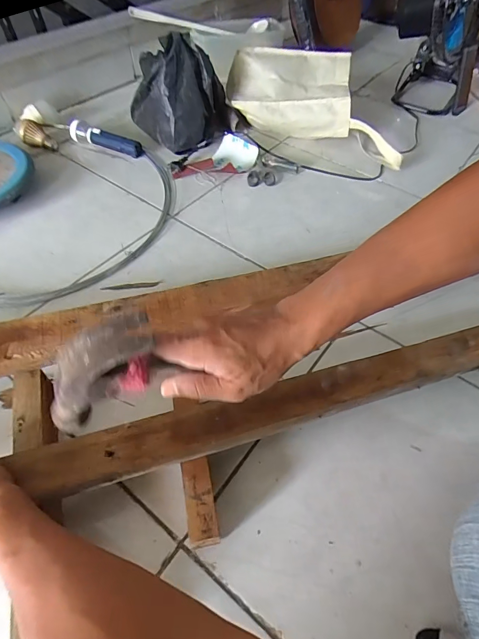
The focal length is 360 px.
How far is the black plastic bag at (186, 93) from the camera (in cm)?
82.5
